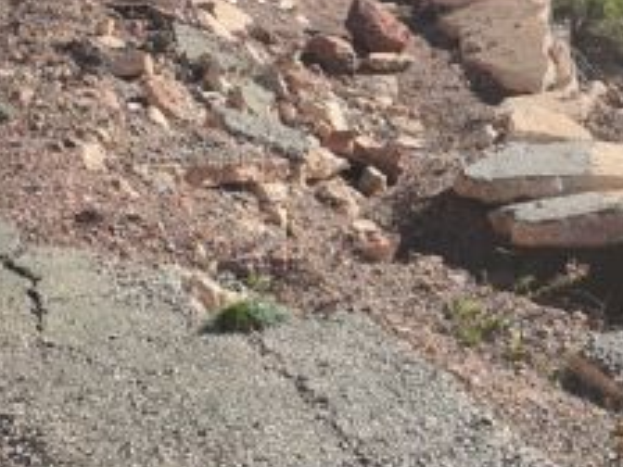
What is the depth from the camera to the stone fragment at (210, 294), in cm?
606.2
